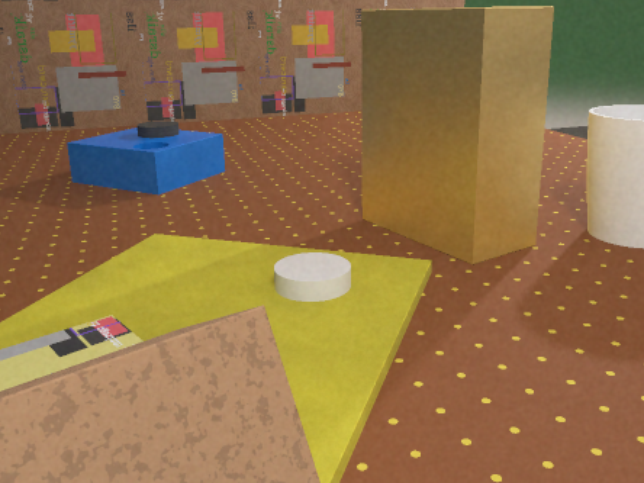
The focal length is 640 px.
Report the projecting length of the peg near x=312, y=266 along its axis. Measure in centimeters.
1.2
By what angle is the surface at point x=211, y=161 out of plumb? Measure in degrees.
0
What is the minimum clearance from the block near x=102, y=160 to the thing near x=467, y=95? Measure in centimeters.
20.0
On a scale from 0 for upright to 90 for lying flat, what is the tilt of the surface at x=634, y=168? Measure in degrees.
4
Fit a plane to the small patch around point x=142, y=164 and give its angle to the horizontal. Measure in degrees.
90
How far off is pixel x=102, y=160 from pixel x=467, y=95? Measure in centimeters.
37.3
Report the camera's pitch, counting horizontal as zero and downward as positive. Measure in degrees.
20
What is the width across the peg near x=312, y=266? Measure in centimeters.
4.3
